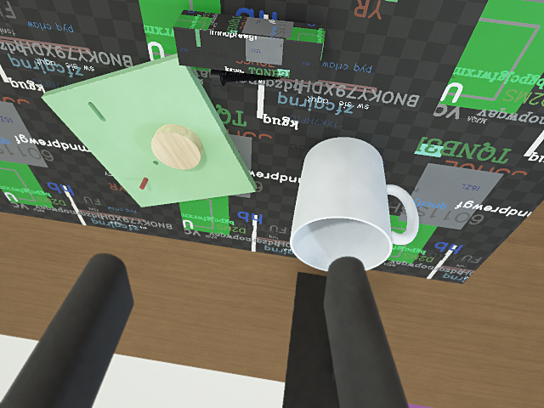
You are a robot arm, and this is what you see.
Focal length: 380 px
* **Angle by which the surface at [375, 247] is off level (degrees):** 89 deg
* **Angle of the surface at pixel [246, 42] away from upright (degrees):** 90 deg
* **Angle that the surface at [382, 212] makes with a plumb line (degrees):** 2 deg
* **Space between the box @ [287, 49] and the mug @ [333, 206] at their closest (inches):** 3.0 inches
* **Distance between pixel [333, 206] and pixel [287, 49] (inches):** 4.8 inches
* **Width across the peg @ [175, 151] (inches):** 1.9 inches
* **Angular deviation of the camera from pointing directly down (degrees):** 51 deg
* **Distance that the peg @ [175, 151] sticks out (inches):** 0.5 inches
